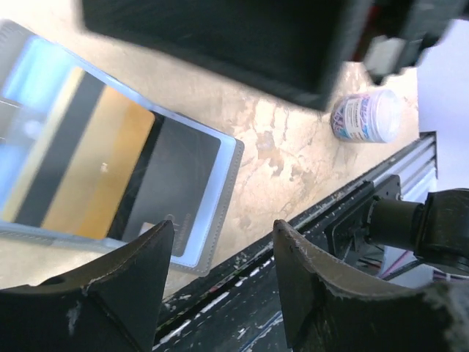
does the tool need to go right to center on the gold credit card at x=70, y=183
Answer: No
